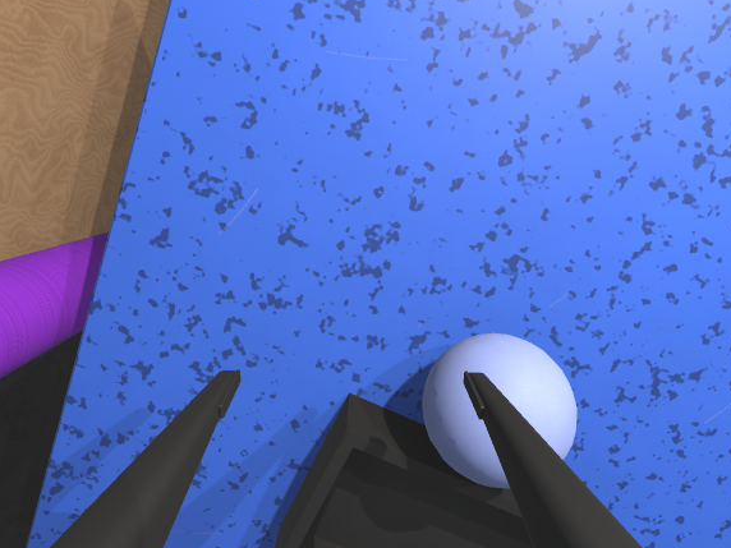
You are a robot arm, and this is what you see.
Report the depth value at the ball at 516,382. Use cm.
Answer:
17.2 cm.
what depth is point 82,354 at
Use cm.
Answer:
23.2 cm.
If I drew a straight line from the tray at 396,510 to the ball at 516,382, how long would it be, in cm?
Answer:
12.8 cm.
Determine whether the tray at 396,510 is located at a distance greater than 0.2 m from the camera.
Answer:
Yes.
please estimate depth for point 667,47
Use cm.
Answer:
19.3 cm.
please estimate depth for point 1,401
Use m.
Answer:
1.271 m.
